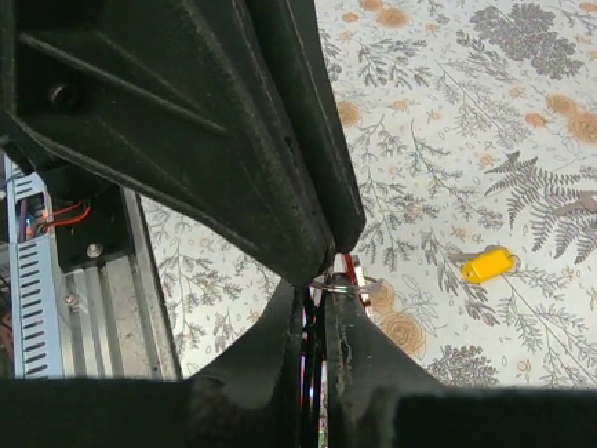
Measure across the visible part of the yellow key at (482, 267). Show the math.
Actual size ≈ 5.0 cm
Edge pixels: (462, 276), (513, 255)
Size in pixels = √((513 - 462)² + (276 - 255)²) = 55 px
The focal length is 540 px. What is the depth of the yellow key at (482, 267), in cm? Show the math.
Depth = focal length × actual size / size in pixels = 540 × 5.0 / 55 = 49.1 cm
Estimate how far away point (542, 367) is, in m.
0.431
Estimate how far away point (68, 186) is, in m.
0.520
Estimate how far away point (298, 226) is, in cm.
11.0
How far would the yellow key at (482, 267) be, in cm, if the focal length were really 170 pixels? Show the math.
Depth = focal length × actual size / size in pixels = 170 × 5.0 / 55 = 15.5 cm
